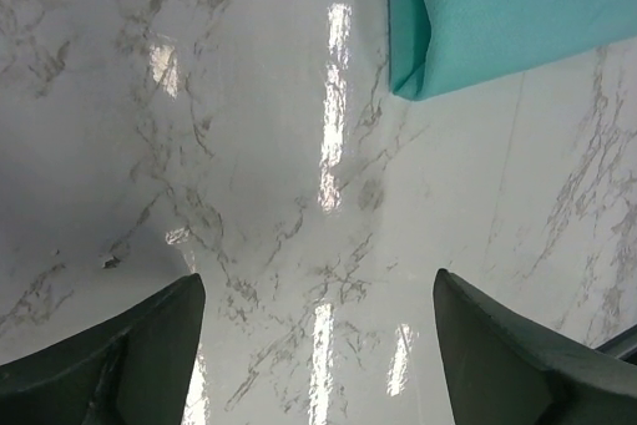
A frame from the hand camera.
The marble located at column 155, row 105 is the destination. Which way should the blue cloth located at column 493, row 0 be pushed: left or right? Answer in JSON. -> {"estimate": "left"}
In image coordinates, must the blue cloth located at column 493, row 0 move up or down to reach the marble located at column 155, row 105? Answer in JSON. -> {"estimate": "down"}
